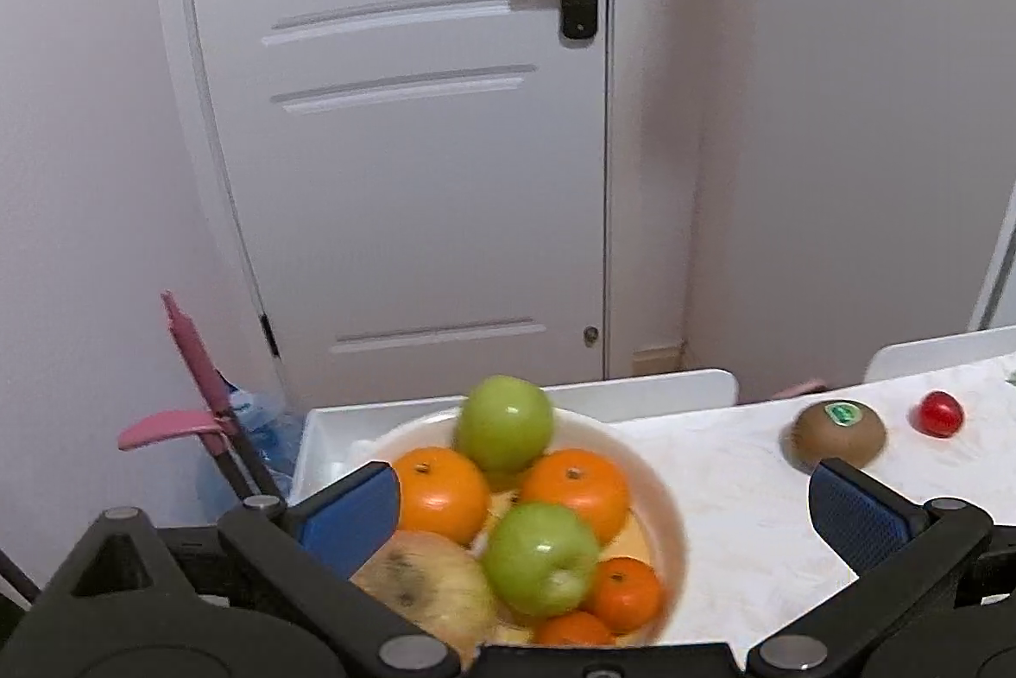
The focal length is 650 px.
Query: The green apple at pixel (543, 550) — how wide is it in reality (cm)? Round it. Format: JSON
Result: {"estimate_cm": 5}
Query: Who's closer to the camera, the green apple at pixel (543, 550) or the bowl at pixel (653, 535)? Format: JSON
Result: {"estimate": "green apple"}
